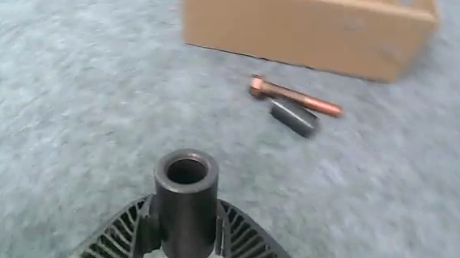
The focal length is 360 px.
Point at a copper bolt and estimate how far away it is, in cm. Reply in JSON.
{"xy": [261, 88], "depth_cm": 28.8}
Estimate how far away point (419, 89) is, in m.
0.314
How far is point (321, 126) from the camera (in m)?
0.288
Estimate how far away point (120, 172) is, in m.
0.257
